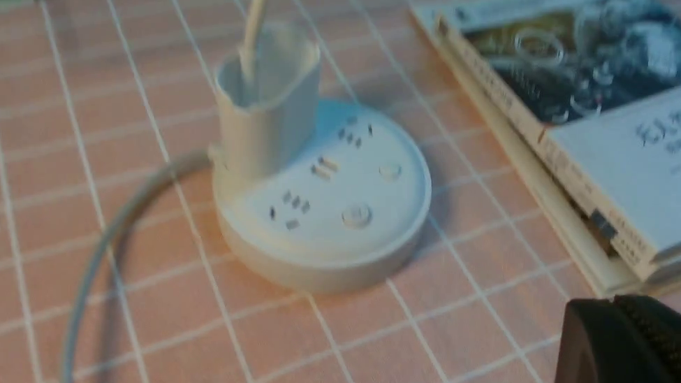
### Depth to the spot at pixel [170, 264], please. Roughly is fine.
Approximately 37 cm

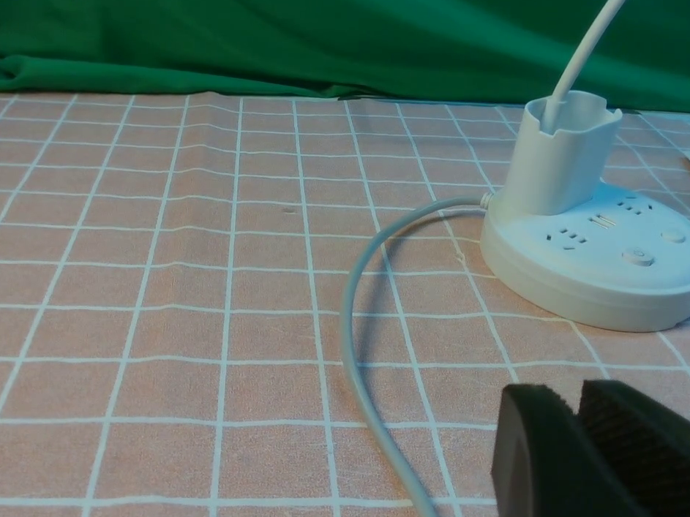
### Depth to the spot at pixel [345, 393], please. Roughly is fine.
Approximately 31 cm

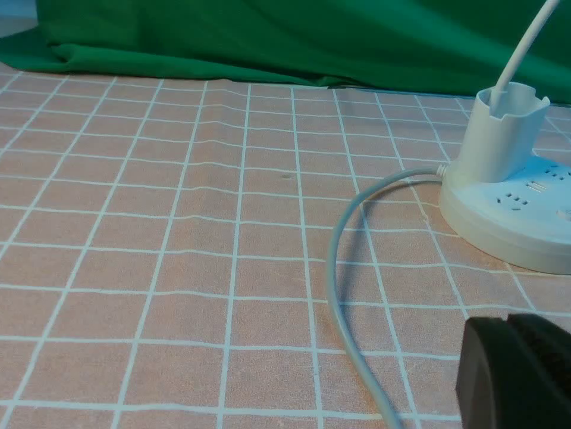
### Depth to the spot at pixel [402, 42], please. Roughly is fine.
Approximately 59 cm

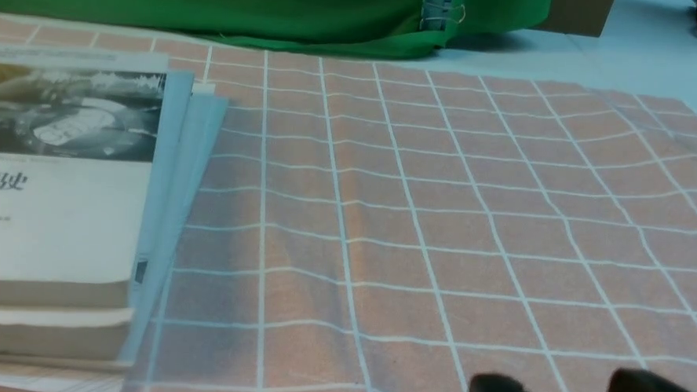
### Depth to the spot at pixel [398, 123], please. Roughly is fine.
Approximately 51 cm

